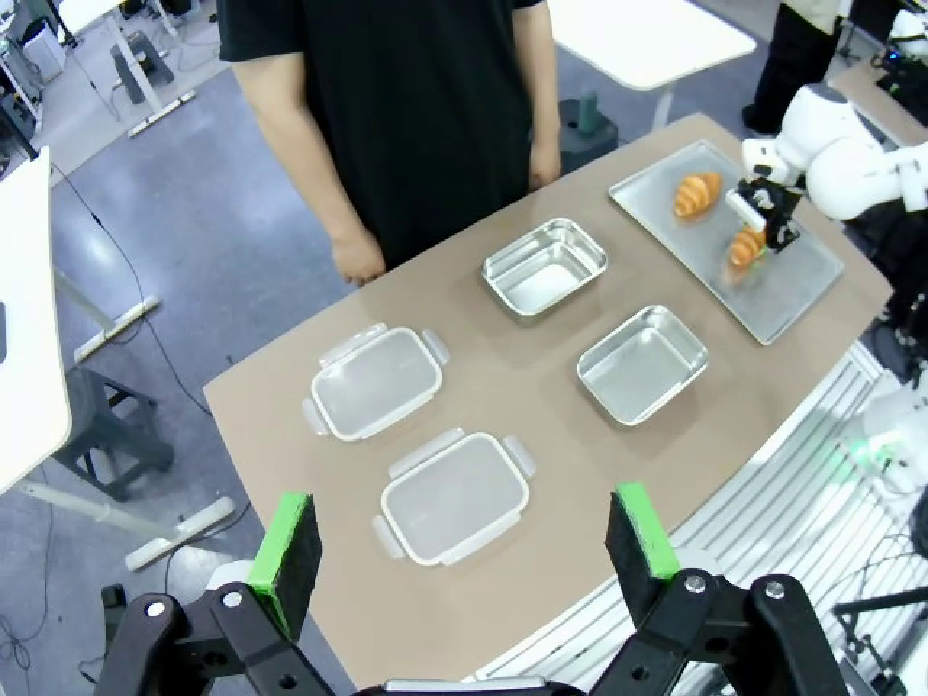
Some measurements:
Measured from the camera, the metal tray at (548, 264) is 876 mm away.
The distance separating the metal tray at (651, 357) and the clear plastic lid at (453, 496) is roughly 370 mm.
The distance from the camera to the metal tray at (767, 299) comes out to 818 mm.
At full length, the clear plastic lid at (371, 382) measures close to 234 mm.
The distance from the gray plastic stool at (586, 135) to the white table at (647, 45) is 495 mm.
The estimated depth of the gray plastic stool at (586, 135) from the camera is 1673 mm.
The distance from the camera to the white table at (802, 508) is 783 mm.
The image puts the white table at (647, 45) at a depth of 1189 mm.
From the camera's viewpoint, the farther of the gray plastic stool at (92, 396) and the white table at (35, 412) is the gray plastic stool.
